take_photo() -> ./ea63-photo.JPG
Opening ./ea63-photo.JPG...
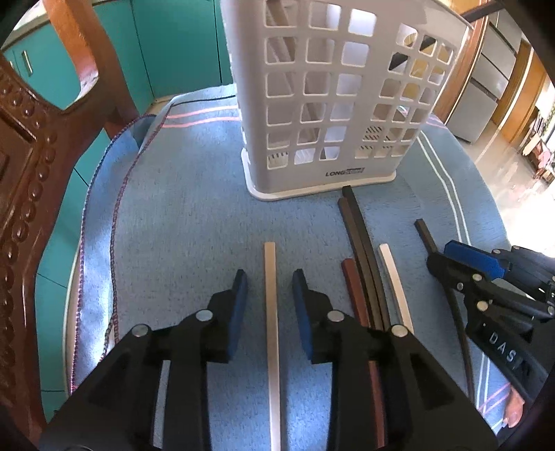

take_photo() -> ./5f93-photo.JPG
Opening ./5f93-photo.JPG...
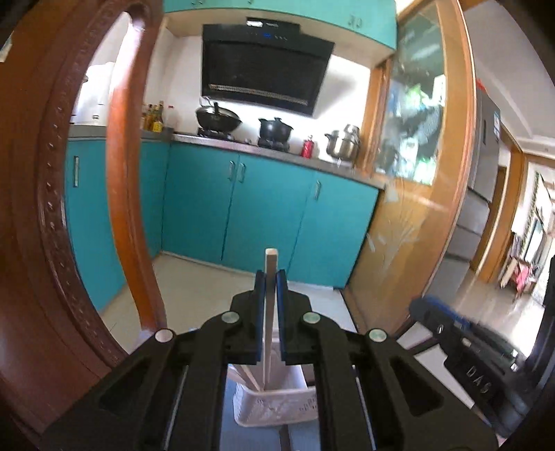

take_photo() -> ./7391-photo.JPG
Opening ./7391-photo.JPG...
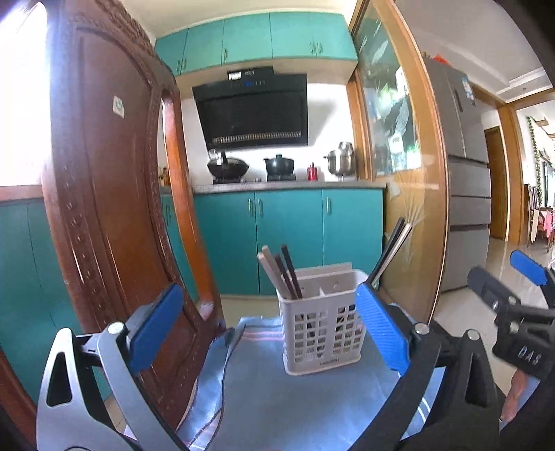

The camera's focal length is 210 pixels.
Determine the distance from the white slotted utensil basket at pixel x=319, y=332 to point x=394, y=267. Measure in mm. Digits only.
1134
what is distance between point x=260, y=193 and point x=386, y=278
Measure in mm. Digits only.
1024
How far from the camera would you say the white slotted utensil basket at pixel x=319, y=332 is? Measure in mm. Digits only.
283
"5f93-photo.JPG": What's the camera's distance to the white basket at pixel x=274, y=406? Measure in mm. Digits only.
182
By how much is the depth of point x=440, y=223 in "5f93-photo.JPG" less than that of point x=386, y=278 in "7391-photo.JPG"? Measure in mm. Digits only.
617
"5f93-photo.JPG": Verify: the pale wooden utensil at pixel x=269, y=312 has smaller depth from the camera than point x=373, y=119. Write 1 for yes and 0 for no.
1
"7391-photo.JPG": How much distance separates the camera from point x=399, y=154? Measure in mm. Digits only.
1065
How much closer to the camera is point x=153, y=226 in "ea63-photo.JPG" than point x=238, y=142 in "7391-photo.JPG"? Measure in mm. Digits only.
1601
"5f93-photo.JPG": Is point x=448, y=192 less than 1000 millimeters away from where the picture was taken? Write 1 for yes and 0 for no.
1
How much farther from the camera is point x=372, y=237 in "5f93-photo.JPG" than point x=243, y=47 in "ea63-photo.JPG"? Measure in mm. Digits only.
1138
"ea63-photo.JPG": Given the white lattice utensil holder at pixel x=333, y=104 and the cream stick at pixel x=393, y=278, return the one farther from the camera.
cream stick
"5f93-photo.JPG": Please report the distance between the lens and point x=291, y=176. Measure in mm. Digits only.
1161
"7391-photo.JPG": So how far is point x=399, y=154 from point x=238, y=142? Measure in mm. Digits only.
1274
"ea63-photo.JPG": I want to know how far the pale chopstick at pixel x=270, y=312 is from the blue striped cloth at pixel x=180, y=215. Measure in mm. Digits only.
91
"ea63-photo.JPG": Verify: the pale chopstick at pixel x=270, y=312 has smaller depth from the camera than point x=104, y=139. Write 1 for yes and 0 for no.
1
